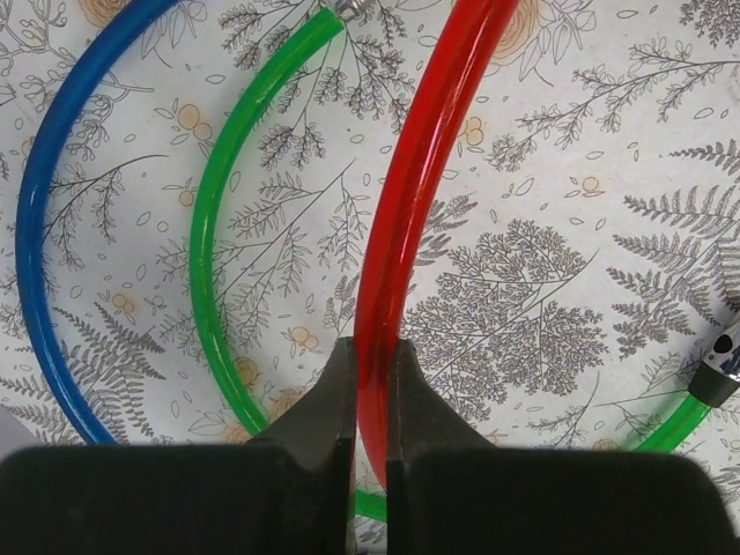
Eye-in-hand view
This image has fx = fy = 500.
Question: Could you estimate how far point column 21, row 89 is from the camera? No need to be exact. Answer in a sentence.
Answer: The depth is 10 in.

Question: I need the actual distance from point column 21, row 89 to point column 631, row 98, not the on-screen one. No need to be exact. Tell me briefly.
Answer: About 12 in.

Question: How far back from the lens is point column 658, row 66? No need to be exact. Answer in a sentence.
Answer: It's roughly 9 in from the lens.

Question: Point column 697, row 155 to point column 50, row 300, how far? No need to be exact. Answer in a sentence.
Answer: It comes to 14 in.

Question: Need to know if point column 42, row 164 is further from the camera than point column 631, row 98.
Answer: yes

Question: What is the distance between point column 42, row 164 and point column 30, row 67, measured point to point? No need to be exact. Answer in a sentence.
Answer: That's roughly 2 in.

Question: camera to point column 50, row 300 distance pls
No need to be exact. Tell me briefly.
Answer: Roughly 12 in.

